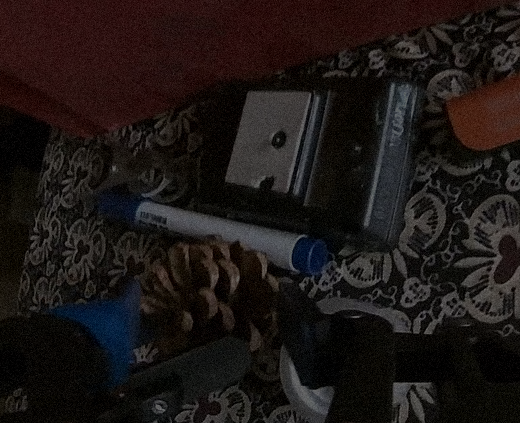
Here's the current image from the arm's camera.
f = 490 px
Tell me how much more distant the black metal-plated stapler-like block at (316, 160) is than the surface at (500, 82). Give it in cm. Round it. By about 3 cm.
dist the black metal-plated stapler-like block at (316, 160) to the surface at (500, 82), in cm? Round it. That's roughly 7 cm.
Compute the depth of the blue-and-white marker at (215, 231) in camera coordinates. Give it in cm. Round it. Around 21 cm.
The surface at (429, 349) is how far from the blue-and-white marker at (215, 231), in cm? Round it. roughly 13 cm
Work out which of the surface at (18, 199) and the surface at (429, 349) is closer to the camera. It's the surface at (429, 349).
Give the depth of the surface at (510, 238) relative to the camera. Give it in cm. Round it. The depth is 15 cm.
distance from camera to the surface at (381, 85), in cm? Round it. It's roughly 17 cm from the lens.
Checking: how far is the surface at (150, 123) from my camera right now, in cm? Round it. Roughly 27 cm.
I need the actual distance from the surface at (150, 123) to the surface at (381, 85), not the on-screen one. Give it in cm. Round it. That's roughly 15 cm.
